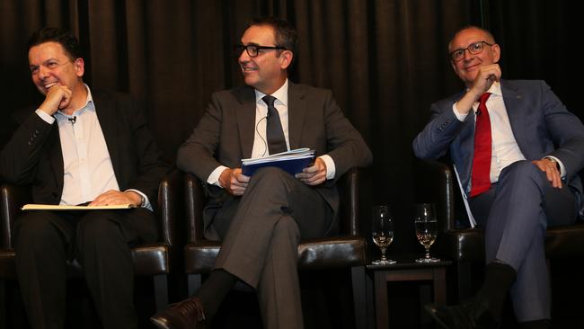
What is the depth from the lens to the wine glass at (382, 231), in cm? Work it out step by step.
Edge pixels: (382, 205), (384, 265)
Actual size across the view ≈ 24.4 cm
Size in the image = √((384 - 382)² + (265 - 205)²) = 60 px
Focal length ≈ 720 px
Distance from the camera = focal length × actual size / size in the image = 720 × 24.4 / 60 = 292.8 cm
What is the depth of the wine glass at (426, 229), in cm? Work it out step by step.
Edge pixels: (424, 203), (427, 263)
Actual size across the view ≈ 24.6 cm
Size in the image = √((427 - 424)² + (263 - 203)²) = 60 px
Distance from the camera = focal length × actual size / size in the image = 720 × 24.6 / 60 = 295.2 cm
